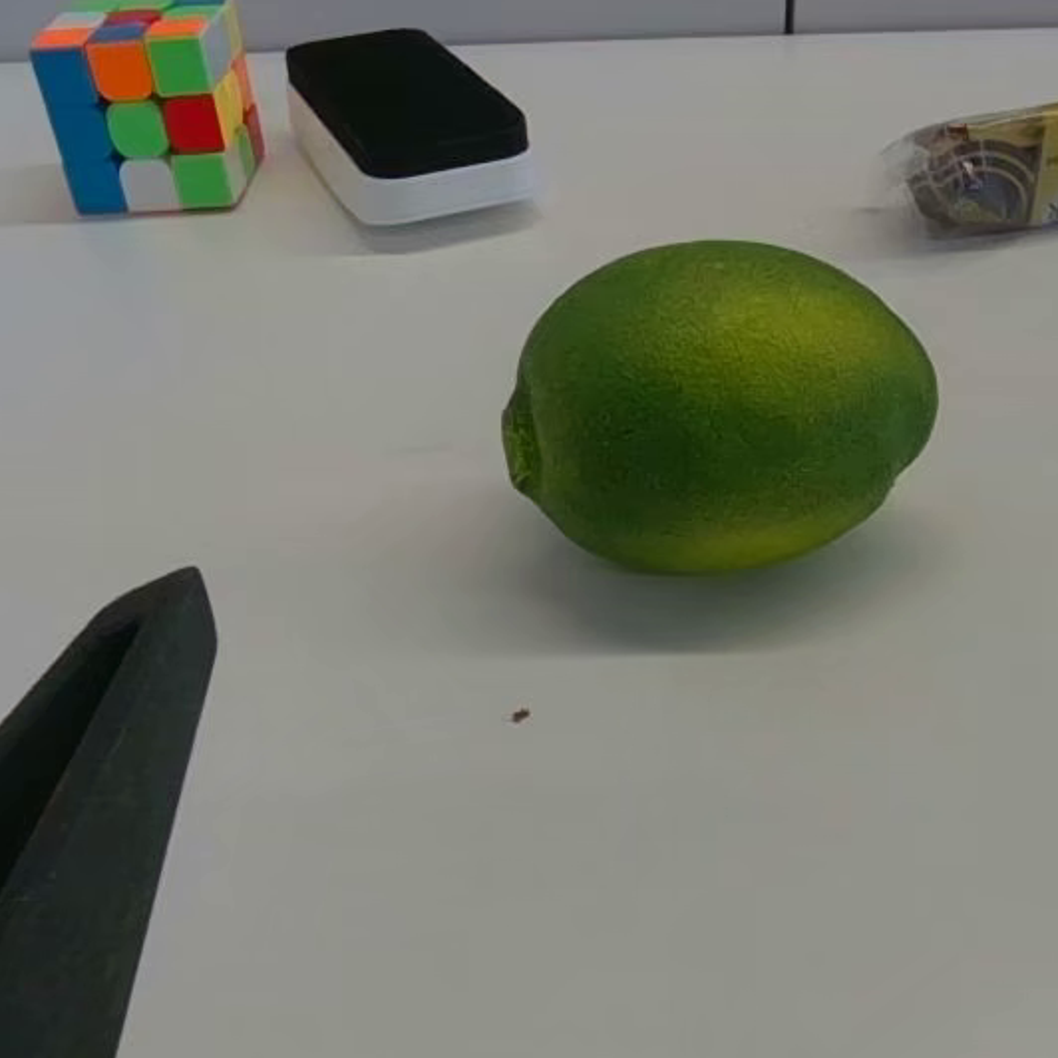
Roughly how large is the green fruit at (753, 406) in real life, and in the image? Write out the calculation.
Physical size ≈ 8.5 cm
Edge pixels: (508, 406), (935, 406)
Size in the image = 935 - 508 = 427 px
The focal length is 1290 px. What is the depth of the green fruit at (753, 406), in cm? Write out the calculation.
Depth = focal length × physical size / size in the image = 1290 × 8.5 / 427 = 25.7 cm
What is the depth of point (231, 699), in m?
0.255
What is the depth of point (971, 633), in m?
0.262
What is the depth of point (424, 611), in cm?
27.4
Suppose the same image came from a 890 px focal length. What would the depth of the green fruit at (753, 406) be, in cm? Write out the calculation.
Depth = focal length × physical size / size in the image = 890 × 8.5 / 427 = 17.7 cm
